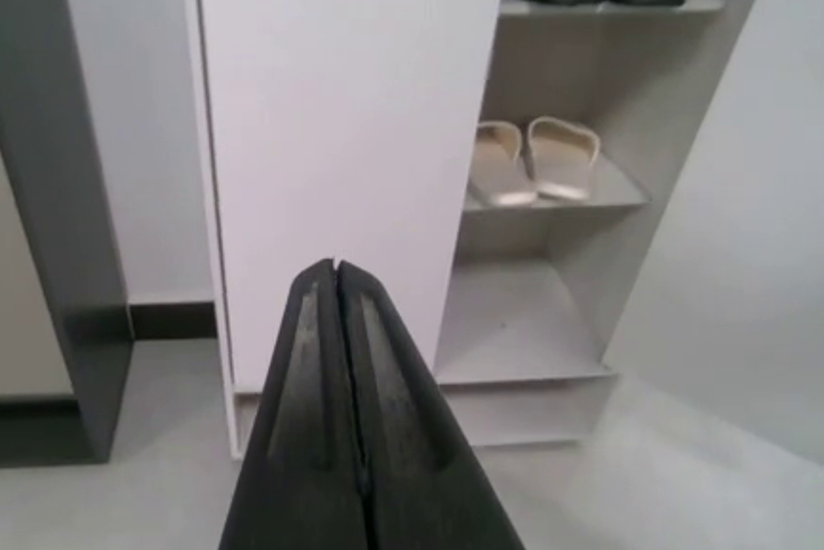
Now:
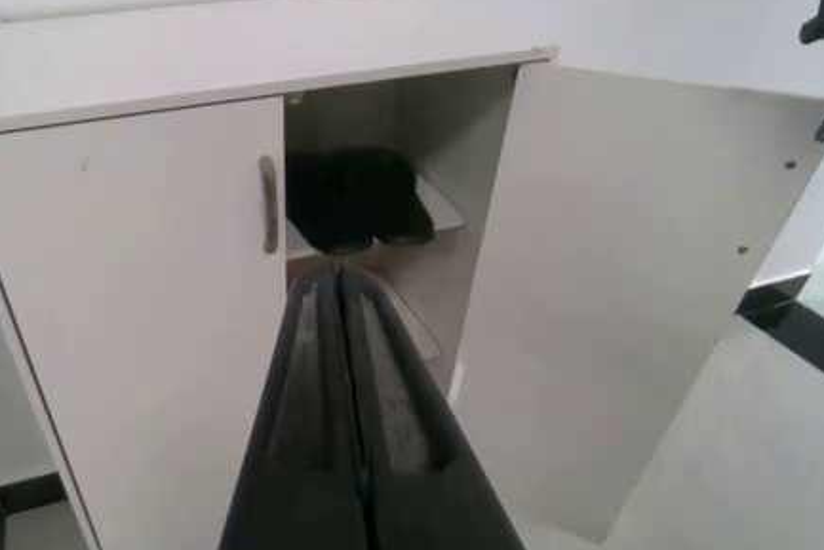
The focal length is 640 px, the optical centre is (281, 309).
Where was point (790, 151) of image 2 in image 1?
out of view
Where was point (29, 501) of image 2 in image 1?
[157, 332]
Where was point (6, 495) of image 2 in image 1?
[140, 318]
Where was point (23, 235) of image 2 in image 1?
out of view
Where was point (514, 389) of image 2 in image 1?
[743, 225]
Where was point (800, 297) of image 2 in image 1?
out of view
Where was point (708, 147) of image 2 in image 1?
out of view
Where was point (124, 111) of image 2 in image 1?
out of view
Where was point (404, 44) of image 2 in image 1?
out of view
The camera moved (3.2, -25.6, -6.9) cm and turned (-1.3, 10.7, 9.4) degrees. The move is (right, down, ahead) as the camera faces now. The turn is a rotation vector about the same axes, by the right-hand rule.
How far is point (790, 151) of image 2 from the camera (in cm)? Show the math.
Same point in image 1: out of view, so can't triangulate
Depth ~ 49.2 cm
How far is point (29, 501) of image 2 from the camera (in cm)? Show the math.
Same point in image 1: (157, 332)
Lens distortion: small
Without the rotation = (157, 332) rotated by (1.3, -10.7, -9.4) degrees = (32, 350)
Shift in y = 350 - 501 = -151 px
Pixels from centre = 350 - 309 = 41 px
Depth = (focal length * move down - pixels from centre * move ahead) / shift = (640 * (-25.6) - 41 * (-6.9)) / (-151) = (-16384 - (-282.9)) / (-151) = -16101.1 / (-151) = 106.6 cm
